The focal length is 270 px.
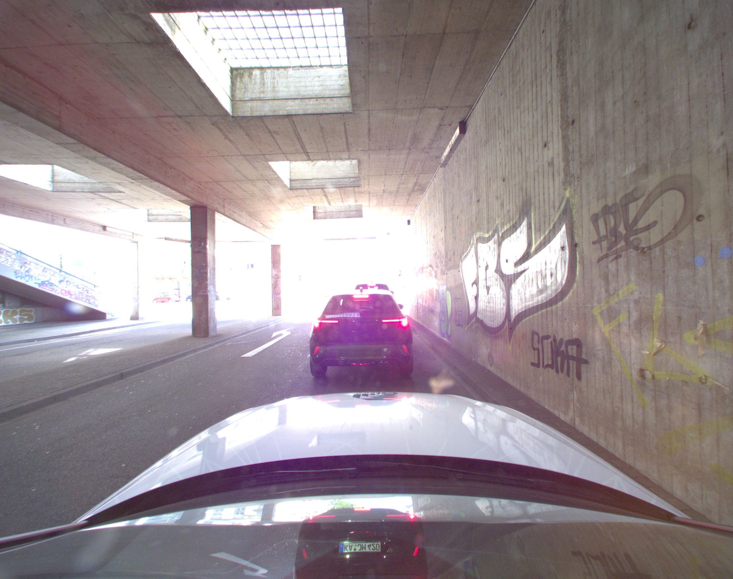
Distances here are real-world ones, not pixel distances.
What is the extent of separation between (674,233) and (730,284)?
44cm

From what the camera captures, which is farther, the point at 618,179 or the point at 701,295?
the point at 618,179

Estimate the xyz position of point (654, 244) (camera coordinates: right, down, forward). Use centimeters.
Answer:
(204, -31, 198)

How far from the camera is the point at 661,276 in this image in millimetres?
1942

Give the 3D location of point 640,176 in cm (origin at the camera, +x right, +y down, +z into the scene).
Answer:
(204, -83, 208)

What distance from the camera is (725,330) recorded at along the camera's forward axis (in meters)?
1.59

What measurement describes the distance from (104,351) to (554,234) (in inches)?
404

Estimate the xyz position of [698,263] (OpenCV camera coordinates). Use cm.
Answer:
(205, -15, 172)

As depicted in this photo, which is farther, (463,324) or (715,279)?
(463,324)

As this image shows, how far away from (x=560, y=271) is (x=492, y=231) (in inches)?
69.1

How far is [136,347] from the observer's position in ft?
24.8

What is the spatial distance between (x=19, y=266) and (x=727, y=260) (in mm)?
19897

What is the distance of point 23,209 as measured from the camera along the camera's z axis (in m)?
10.5

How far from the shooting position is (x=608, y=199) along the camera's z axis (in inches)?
92.7

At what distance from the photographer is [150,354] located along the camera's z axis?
614cm

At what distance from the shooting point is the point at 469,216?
18.2ft

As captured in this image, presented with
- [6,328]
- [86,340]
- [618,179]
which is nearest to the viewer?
[618,179]

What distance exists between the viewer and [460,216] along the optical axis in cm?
614

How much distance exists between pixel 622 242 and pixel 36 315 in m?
22.3

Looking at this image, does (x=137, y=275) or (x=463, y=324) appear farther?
(x=137, y=275)

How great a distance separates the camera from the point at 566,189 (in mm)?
2828

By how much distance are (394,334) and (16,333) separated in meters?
15.9

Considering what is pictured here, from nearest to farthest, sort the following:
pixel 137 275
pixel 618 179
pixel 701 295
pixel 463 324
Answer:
pixel 701 295 → pixel 618 179 → pixel 463 324 → pixel 137 275
